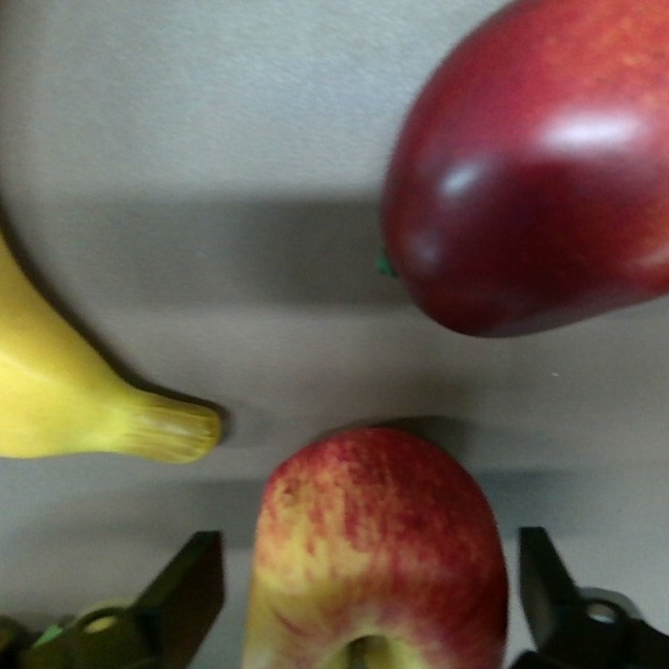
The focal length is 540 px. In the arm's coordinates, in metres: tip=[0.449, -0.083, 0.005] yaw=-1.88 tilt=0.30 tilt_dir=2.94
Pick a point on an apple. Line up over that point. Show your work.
Apple: at (626, 154)
Where the gripper would land: (374, 512)
Error right in the picture ≈ 0.045 m
Error up in the picture ≈ 0.114 m
Picture right, in the arm's axes = (cos(yaw), sin(yaw)) = (cos(-1.88), sin(-1.88)) = (-0.304, -0.953)
Picture up, in the arm's axes = (-sin(yaw), cos(yaw)) = (0.953, -0.304)
Move = error right · picture right + error up · picture up = 0.045 · (-0.304, -0.953) + 0.114 · (0.953, -0.304) = (0.095, -0.078) m
New position = tip + move = (0.449, -0.083) + (0.095, -0.078) = (0.544, -0.161) m
Distance to move = √(0.095² + (-0.078)²) = 0.123 m
Lined up to begin with (within 0.02 m)? 0.123 ≥ 0.02, so no
